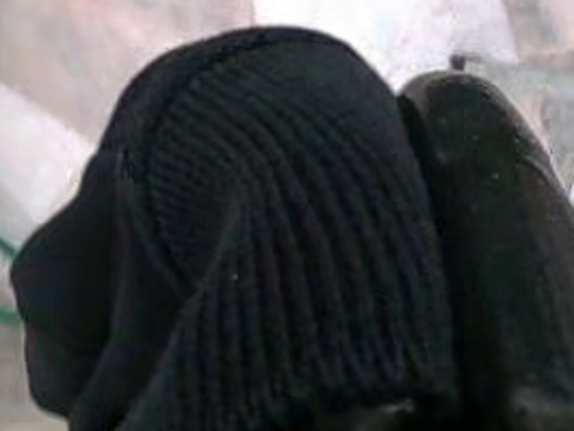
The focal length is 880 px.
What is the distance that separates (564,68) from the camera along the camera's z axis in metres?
0.917

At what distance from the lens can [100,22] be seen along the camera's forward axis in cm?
83.4

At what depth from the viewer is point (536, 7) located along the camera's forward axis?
3.060ft

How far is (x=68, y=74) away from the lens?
812mm

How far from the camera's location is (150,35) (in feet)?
2.756

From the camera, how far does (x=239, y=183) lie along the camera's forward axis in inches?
2.63

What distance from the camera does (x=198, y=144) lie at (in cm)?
7.2
